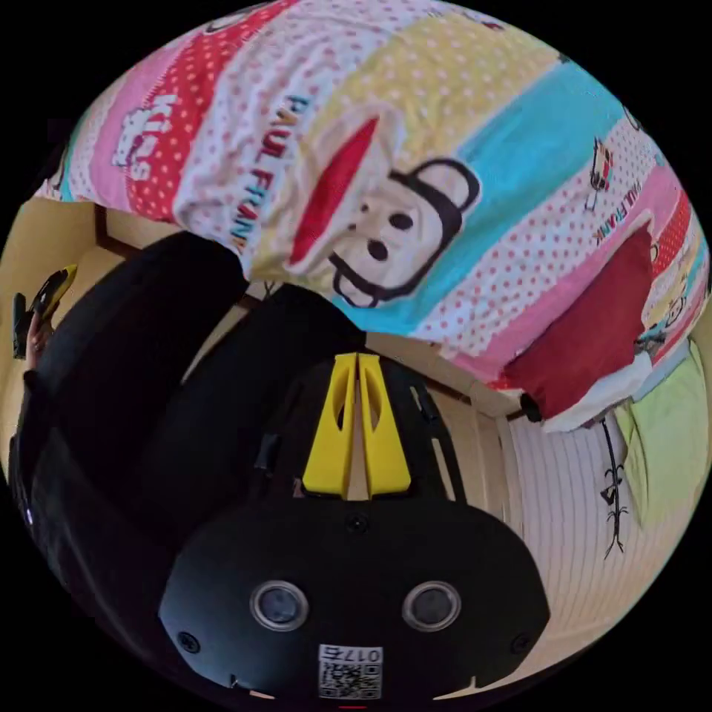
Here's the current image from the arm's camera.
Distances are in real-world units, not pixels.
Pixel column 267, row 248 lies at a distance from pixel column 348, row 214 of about 6.7 cm.
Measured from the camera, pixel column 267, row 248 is 13.8 cm away.
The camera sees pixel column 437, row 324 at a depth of 20.1 cm.
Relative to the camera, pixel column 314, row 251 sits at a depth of 14.1 cm.
